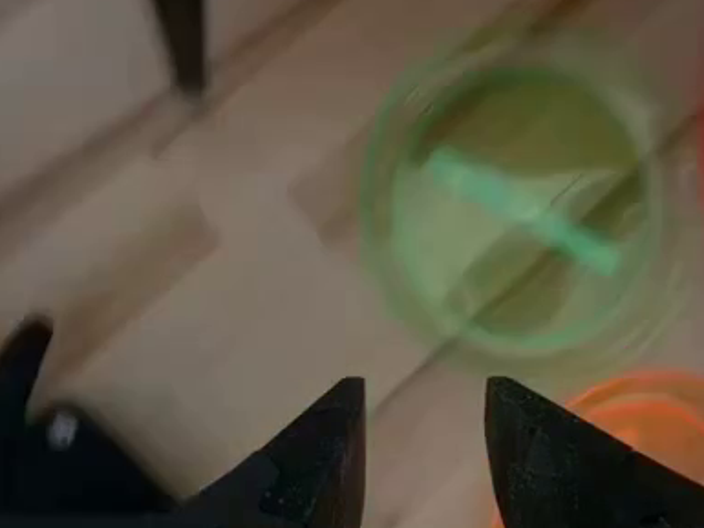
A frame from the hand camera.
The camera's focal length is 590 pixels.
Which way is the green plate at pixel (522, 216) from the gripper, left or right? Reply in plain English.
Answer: The lateral correction needed for the green plate at pixel (522, 216) is to the right.
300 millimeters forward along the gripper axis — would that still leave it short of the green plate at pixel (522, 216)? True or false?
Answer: False.
